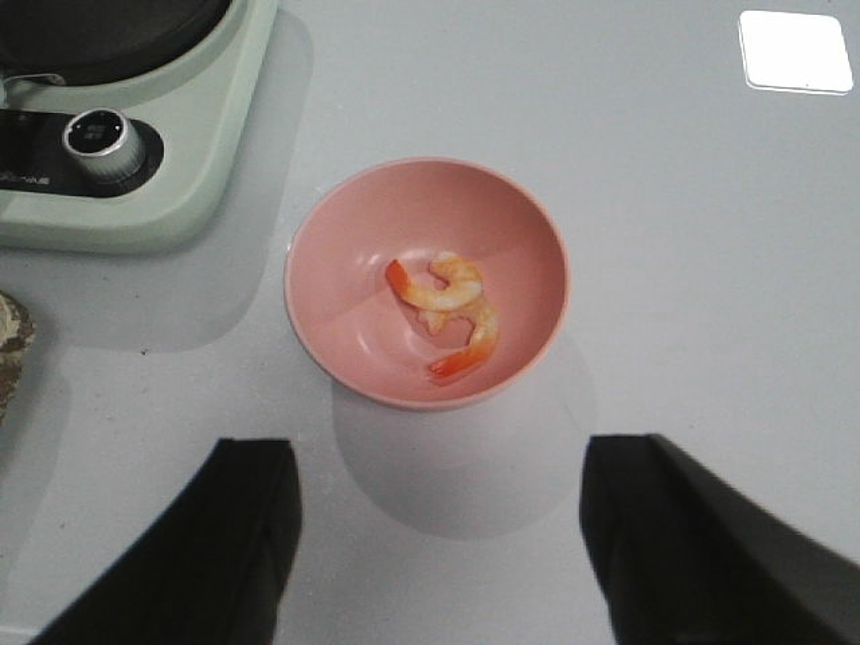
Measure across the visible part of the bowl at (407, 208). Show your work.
Real size ≈ 13.3 cm
Edges: (285, 283), (569, 283)
Size in pixels = 569 - 285 = 284 px
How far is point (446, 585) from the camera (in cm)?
30.4
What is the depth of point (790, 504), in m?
0.318
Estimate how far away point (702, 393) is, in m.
0.344
